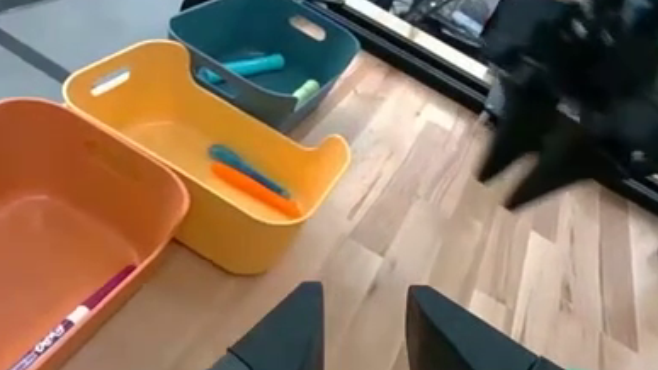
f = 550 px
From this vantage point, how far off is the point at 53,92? around 180.4 cm
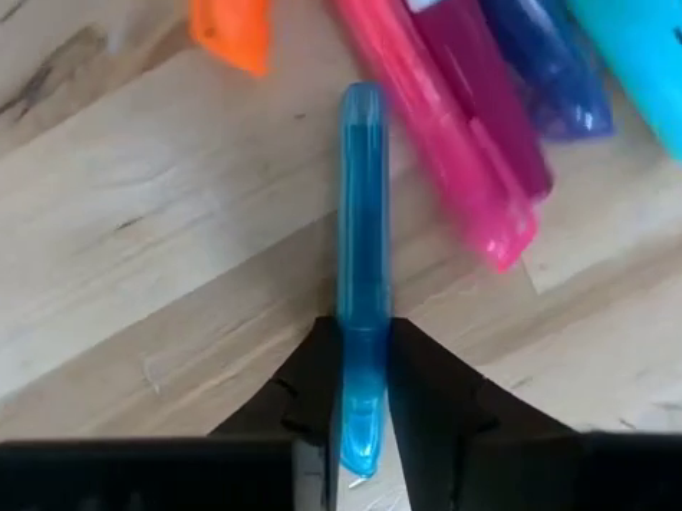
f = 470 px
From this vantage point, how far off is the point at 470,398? around 6.9 cm
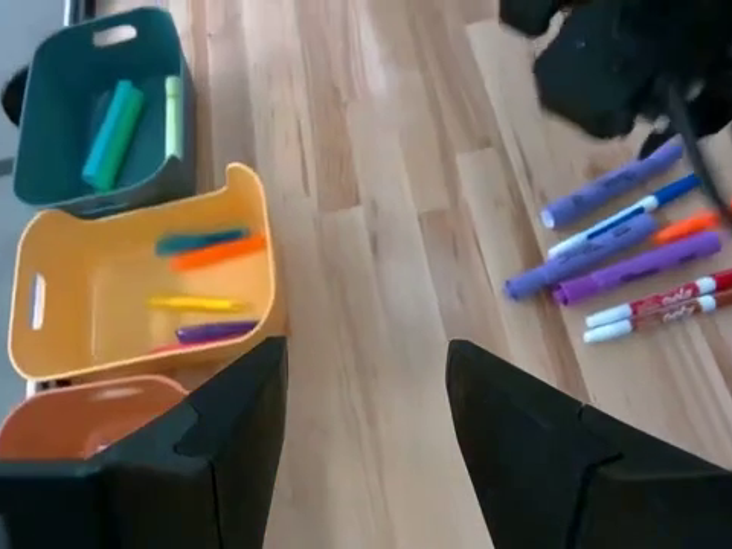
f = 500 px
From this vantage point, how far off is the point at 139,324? around 41.6 cm
